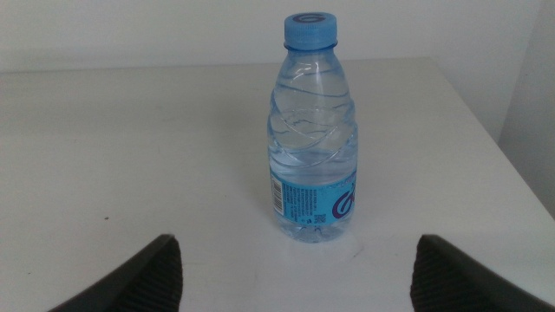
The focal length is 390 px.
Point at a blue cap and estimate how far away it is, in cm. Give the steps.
Location: (310, 27)
Edges: (284, 31), (336, 31)
Span in the image = 336 − 284 = 52 px
True span ≈ 2.9 cm
Distance = focal length × true span / span in the image = 390 × 2.9 / 52 = 21.8 cm
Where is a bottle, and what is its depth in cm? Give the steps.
Location: (313, 133)
Edges: (267, 129), (355, 125)
Span in the image = √((355 − 267)² + (129 − 125)²) = 88 px
True span ≈ 6.0 cm
Distance = focal length × true span / span in the image = 390 × 6.0 / 88 = 26.6 cm
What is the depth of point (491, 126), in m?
0.67
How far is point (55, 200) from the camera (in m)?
0.36
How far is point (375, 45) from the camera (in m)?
0.59
